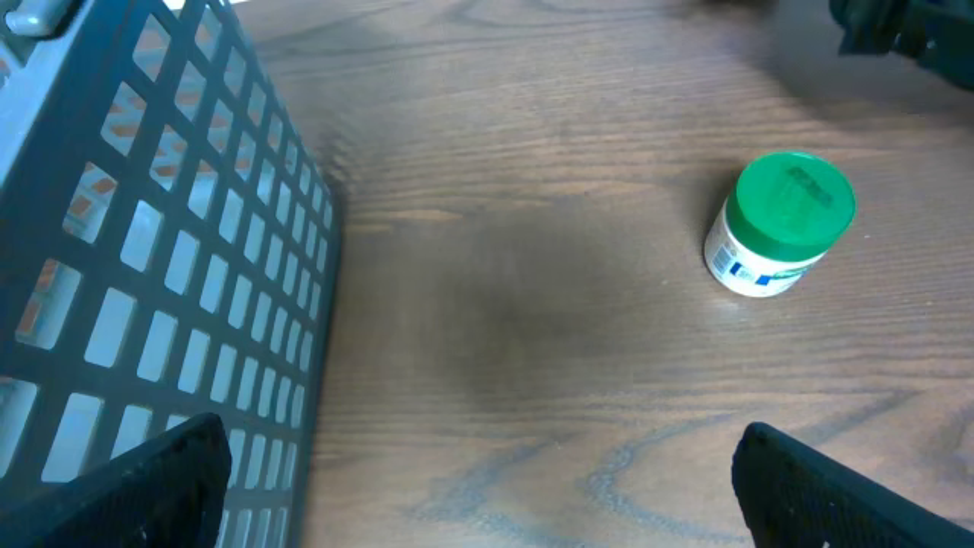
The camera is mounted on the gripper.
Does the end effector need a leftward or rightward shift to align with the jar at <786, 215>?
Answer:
Right
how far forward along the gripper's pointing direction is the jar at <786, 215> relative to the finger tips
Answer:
Around 20.4 centimeters
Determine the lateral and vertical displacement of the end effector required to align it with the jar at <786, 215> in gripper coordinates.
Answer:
17.3 centimeters to the right, 2.3 centimeters down
